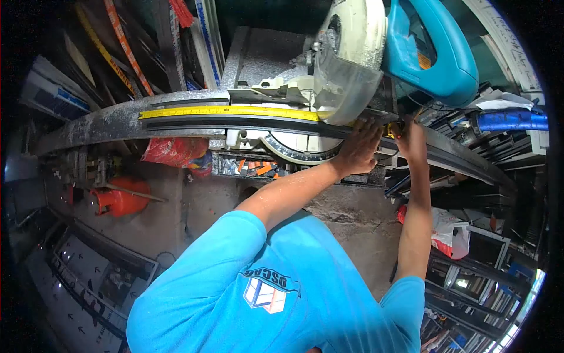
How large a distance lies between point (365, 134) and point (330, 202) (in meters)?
1.033

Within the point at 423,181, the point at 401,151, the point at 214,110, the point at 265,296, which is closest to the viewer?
the point at 265,296

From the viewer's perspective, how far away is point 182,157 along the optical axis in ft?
2.823

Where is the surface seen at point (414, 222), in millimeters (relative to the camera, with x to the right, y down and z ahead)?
(299, 78, 321)

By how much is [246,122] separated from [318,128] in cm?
19.6

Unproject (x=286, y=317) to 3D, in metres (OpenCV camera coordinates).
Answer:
(0.005, 0.144, 0.162)

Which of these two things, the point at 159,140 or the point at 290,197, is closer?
the point at 290,197

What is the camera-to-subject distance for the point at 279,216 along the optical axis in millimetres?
330

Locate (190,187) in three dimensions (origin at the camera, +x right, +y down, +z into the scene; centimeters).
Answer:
(-73.9, -0.5, 132.9)

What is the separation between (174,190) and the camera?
1.283 meters

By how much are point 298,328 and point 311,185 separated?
0.866 ft

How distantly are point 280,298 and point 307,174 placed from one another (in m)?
0.246

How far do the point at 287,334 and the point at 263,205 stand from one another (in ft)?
0.656

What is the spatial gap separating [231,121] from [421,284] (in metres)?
0.597

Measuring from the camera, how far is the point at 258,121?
453mm

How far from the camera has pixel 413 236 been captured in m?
0.314

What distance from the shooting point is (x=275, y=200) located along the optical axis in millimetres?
309

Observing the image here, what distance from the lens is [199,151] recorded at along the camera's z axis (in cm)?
96.7

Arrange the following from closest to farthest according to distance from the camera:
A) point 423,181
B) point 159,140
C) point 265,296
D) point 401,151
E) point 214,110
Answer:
point 265,296
point 423,181
point 401,151
point 214,110
point 159,140

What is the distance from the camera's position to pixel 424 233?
0.974 ft

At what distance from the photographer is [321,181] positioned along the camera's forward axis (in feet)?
1.236

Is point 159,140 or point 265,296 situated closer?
point 265,296

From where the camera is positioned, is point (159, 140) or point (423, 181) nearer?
point (423, 181)
